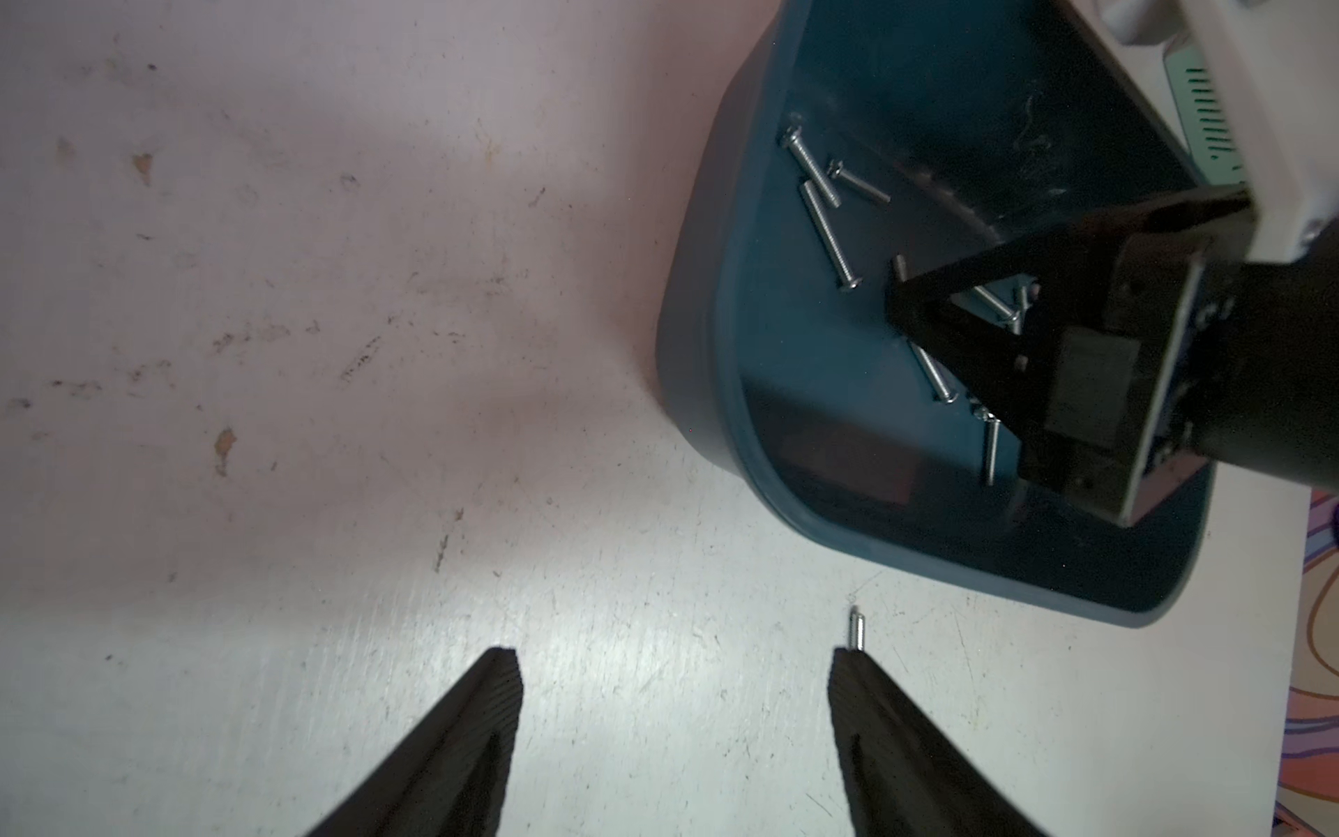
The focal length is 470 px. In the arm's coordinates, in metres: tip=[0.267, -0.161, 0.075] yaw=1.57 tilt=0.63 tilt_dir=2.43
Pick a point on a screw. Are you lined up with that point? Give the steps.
Screw: at (848, 277)
Going straight down, the gripper lands at: (586, 576)
Gap right in the picture ≈ 0.104 m
Gap up in the picture ≈ 0.099 m
Picture right, in the arm's axes = (cos(yaw), sin(yaw)) = (cos(1.57), sin(1.57)) = (0.001, 1.000)
Picture up, in the arm's axes = (-sin(yaw), cos(yaw)) = (-1.000, 0.001)
Move = gap right × picture right + gap up × picture up = 0.104 × (0.001, 1.000) + 0.099 × (-1.000, 0.001) = (-0.099, 0.104) m
New position = tip + move = (0.267, -0.161) + (-0.099, 0.104) = (0.168, -0.057) m
Distance to move = √((-0.099)² + 0.104²) = 0.144 m
Lined up (within 0.02 m)? 0.144 ≥ 0.02, so no
